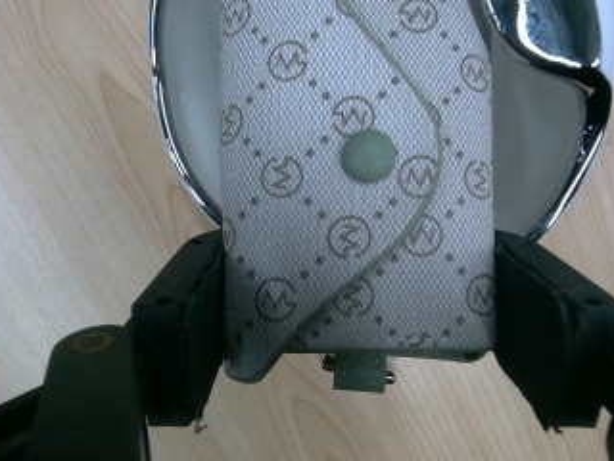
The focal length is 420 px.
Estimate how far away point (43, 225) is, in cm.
19.0
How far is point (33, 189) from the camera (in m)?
0.187
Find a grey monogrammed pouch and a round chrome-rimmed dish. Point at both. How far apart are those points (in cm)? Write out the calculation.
Grey monogrammed pouch: at (359, 256), depth: about 7.4 cm
Round chrome-rimmed dish: at (555, 43), depth: about 8.9 cm
Difference in the image plane: about 6.3 cm
Depth difference = 8.9 - 7.4 = 1.5 cm
Total distance = sqrt(difference in the image plane^2 + depth difference^2) = sqrt(6.3^2 + 1.5^2) = 6.5 cm
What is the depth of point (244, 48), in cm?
7.6
